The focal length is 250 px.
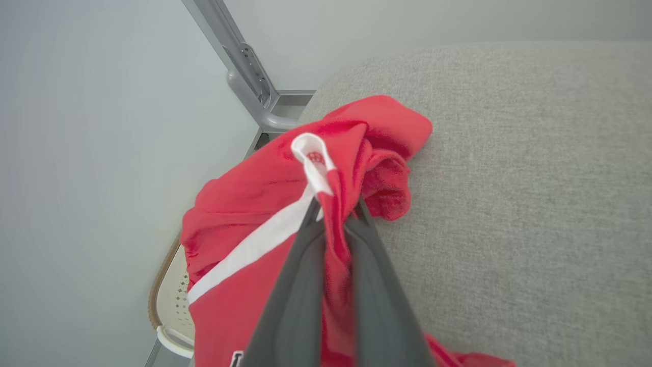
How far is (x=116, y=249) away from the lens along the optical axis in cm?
38.2

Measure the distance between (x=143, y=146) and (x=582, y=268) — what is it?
53.1 cm

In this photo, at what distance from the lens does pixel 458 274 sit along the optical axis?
13.9 cm

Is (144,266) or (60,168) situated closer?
(60,168)

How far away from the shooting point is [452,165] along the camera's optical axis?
17.7 cm

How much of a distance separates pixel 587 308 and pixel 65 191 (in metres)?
0.52

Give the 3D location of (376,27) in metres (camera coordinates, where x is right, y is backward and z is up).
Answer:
(0.107, -0.526, 0.316)

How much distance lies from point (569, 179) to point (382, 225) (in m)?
0.12

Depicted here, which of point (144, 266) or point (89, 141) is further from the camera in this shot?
point (144, 266)

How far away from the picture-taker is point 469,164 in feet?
0.57

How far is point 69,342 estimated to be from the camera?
326 millimetres

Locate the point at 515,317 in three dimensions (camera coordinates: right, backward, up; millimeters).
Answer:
(96, -121, -72)

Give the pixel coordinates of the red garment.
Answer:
(240,204)

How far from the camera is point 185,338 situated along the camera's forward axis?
1.212 feet

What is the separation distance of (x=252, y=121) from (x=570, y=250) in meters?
0.65

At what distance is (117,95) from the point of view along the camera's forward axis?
0.36 metres

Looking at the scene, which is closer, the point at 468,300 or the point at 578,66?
the point at 468,300

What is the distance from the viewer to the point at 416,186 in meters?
0.18
